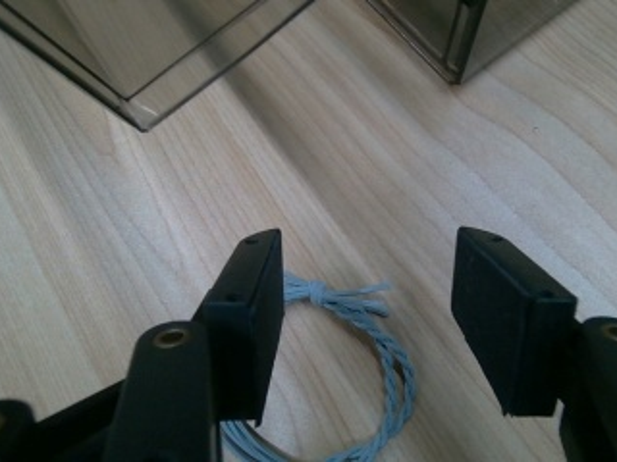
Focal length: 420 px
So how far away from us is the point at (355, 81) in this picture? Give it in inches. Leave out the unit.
5.6
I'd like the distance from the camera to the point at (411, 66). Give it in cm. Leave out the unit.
14.2
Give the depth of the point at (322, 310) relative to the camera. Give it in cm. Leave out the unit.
12.7
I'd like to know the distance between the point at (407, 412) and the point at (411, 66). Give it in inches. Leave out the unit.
4.4
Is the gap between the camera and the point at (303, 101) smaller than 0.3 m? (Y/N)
Y
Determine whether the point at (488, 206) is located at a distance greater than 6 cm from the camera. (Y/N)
Y
